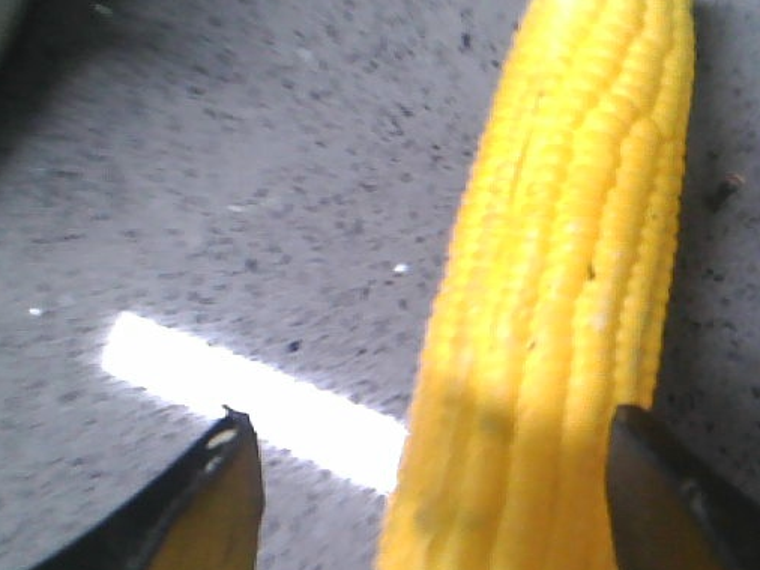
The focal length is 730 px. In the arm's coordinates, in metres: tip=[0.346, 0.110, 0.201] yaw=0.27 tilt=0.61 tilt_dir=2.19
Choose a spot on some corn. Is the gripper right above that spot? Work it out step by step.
Corn: pixel (559, 309)
Going straight down, the gripper lands at: (472, 451)
Gap right in the picture ≈ 0.019 m
Gap up in the picture ≈ 0.028 m
Picture right, in the arm's axes = (cos(yaw), sin(yaw)) = (cos(0.27), sin(0.27)) = (0.964, 0.267)
Picture up, in the arm's axes = (-sin(yaw), cos(yaw)) = (-0.267, 0.964)
Move = gap right * picture right + gap up * picture up = 0.019 * (0.964, 0.267) + 0.028 * (-0.267, 0.964) = (0.011, 0.032) m
Target = tip + move = (0.346, 0.110) + (0.011, 0.032) = (0.357, 0.142) m
Length of the move = sqrt(0.011^2 + 0.032^2) = 0.034 m
Lined up (within 0.02 m)? 0.034 >= 0.02, so no
